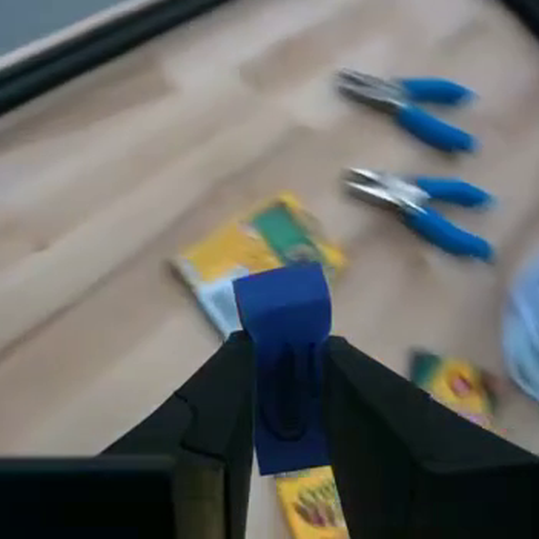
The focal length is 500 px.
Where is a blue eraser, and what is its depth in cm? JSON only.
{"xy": [283, 295], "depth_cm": 10.2}
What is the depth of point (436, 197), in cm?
41.6
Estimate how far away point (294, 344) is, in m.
0.102
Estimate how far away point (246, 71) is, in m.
0.415
